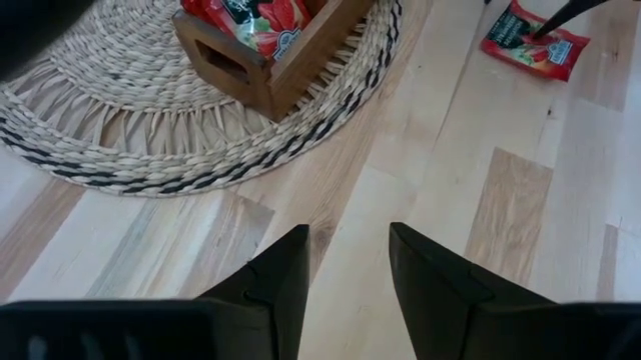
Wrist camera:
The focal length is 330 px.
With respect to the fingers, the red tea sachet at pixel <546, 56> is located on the right.
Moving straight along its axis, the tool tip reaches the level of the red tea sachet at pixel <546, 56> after eight inches.
